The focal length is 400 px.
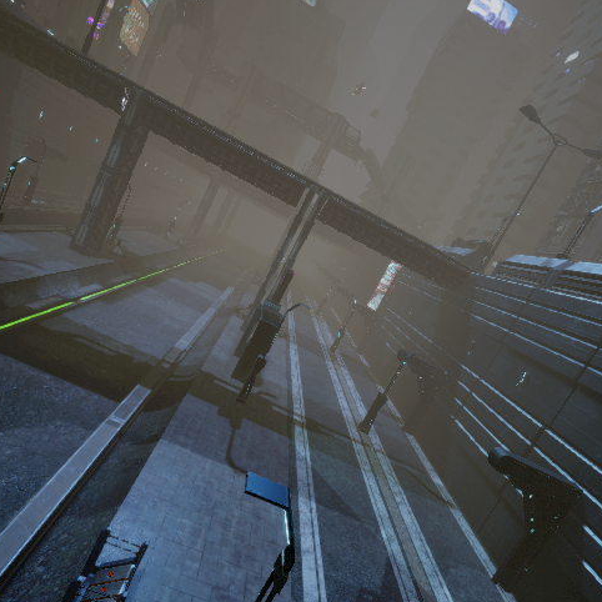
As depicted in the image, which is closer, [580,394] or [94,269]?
[580,394]

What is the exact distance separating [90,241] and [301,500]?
87.2 feet

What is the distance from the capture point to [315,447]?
60.8 feet

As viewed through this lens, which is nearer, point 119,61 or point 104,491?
point 104,491

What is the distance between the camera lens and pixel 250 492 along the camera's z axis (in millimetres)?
4272

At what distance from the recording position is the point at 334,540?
1303 cm

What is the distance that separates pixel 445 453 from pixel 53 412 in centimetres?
2002

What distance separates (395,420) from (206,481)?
60.6ft

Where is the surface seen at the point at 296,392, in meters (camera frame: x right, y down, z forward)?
(-0.25, 5.60, 24.01)

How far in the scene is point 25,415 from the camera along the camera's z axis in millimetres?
13364

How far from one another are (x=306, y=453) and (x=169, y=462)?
6.77m

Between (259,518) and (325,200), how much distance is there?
2224 cm

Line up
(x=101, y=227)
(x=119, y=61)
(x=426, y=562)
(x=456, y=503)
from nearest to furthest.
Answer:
(x=426, y=562) < (x=456, y=503) < (x=101, y=227) < (x=119, y=61)

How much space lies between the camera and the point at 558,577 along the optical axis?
45.3 feet

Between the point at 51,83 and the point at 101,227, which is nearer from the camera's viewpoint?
the point at 101,227

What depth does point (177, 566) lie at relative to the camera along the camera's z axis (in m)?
9.47

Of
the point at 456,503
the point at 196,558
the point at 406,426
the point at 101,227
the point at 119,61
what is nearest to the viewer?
the point at 196,558

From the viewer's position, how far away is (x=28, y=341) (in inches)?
691

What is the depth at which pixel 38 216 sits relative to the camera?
3324 cm

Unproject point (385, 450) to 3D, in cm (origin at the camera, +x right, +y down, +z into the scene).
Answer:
(479, 849, 2225)

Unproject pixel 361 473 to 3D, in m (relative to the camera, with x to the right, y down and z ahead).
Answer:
(2.83, 8.09, 18.28)

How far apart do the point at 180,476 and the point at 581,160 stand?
68.5 meters

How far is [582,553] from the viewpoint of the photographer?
1326 cm
